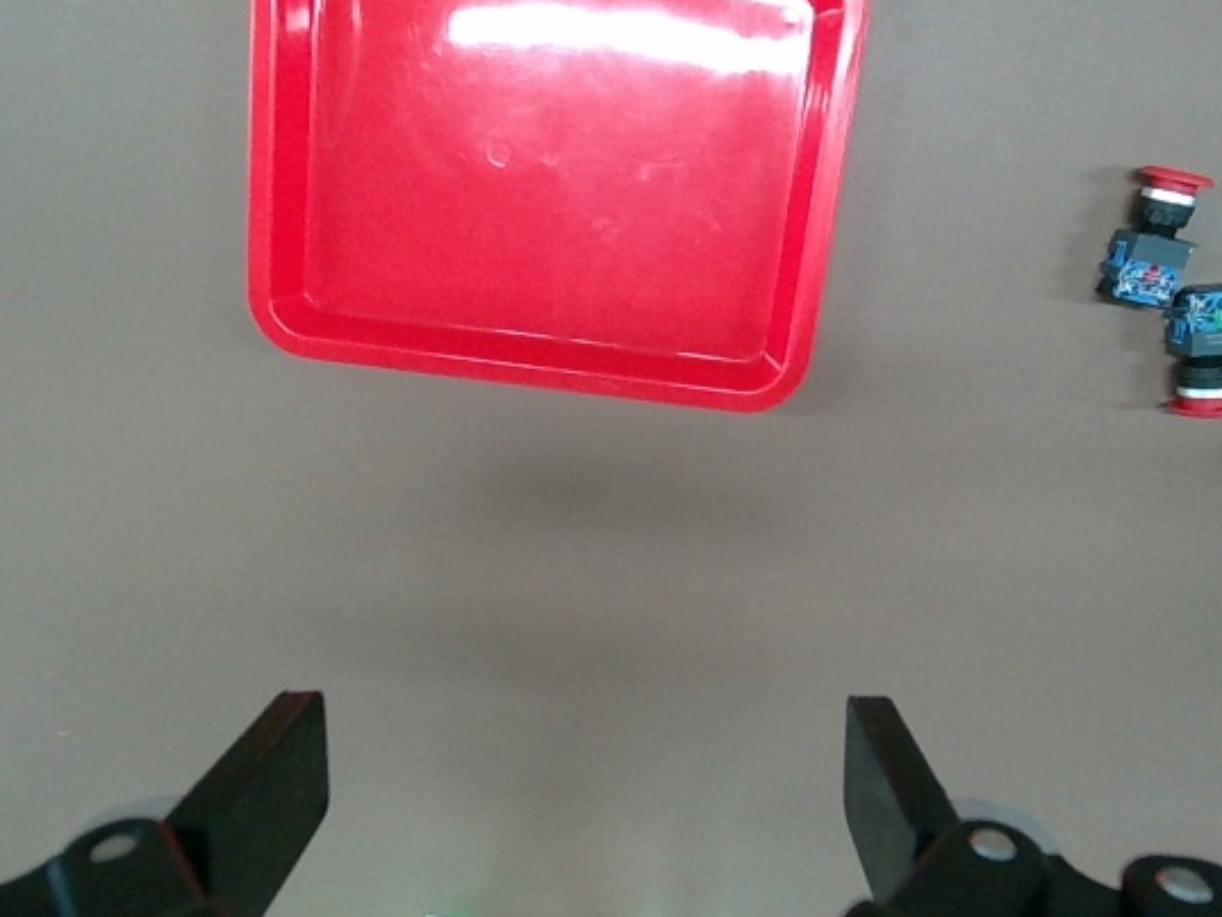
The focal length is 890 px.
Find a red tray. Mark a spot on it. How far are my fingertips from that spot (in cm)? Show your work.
Where the fingertips would meet: pixel (588, 714), depth ≈ 16.4 cm
Red tray: pixel (549, 126), depth ≈ 51.6 cm
Forward = object depth − fingertip depth = 51.6 − 16.4 = 35.2 cm
Right of the fingertips ≈ -4.5 cm
Down from the fingertips ≈ -21.1 cm
Distance = √(forward² + right² + down²) = √(35.2² + (-4.5)² + (-21.1)²) = 41.3 cm
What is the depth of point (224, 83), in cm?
51.3
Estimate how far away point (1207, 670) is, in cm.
59.6
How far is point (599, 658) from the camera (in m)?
0.601
